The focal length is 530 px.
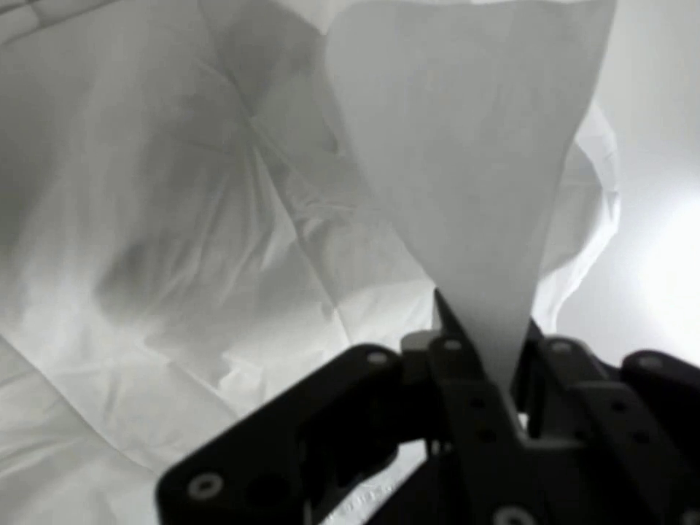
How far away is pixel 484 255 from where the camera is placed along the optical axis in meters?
0.145

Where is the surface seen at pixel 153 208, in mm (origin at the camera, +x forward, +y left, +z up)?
(196, 70, 19)

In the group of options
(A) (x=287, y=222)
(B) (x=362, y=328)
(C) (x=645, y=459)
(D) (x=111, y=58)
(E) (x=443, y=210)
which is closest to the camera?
(C) (x=645, y=459)

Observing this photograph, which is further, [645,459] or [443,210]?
[443,210]

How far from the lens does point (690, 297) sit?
0.329m

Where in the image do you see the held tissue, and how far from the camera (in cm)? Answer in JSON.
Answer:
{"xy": [469, 131], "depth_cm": 14.9}

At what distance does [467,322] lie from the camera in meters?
0.143

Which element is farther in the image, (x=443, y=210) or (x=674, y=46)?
(x=674, y=46)

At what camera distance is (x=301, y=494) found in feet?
0.284

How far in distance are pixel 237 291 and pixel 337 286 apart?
4.4 centimetres

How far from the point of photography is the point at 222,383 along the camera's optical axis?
238mm

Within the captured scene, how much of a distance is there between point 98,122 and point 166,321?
79mm

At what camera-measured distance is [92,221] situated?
190mm

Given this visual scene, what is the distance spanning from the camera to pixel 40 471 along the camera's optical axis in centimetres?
23.2

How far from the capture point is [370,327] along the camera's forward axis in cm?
25.4

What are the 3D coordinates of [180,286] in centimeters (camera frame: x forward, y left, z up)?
(21.3, 6.5, -1.0)

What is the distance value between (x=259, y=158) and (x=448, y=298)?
94 millimetres

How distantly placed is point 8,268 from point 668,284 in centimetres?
33.4
